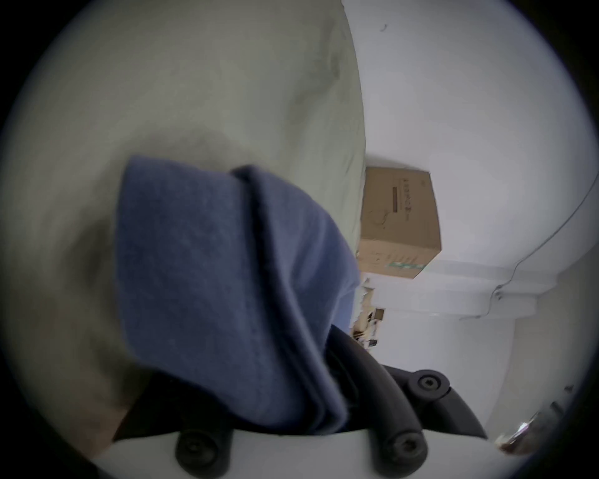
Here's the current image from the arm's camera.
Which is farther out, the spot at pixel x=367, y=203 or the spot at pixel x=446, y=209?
The spot at pixel x=446, y=209
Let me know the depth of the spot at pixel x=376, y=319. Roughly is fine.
2534 mm
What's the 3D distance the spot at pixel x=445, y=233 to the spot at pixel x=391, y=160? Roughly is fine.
1069 mm
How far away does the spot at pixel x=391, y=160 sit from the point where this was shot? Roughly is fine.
1049 mm
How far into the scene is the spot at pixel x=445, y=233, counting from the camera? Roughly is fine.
1437 mm
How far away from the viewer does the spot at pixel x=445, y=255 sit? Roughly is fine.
1744 mm
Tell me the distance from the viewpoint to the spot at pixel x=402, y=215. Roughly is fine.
919 mm
